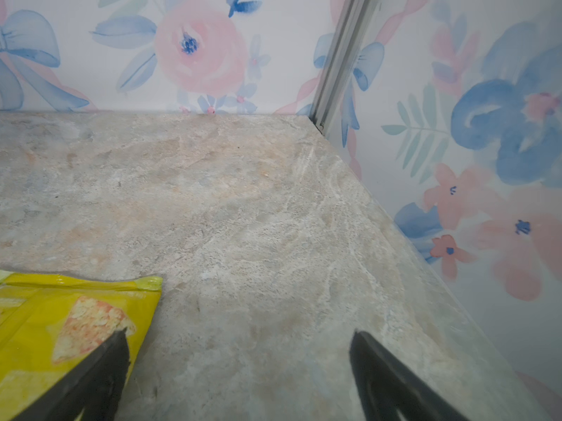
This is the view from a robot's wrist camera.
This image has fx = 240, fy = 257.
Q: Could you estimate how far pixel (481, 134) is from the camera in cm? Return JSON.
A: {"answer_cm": 28.5}
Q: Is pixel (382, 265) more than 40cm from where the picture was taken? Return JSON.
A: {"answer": false}
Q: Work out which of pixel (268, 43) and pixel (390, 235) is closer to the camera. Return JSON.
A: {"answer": "pixel (390, 235)"}
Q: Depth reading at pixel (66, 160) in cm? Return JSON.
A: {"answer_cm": 24.3}
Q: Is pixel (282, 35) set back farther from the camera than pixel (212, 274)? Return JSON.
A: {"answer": true}
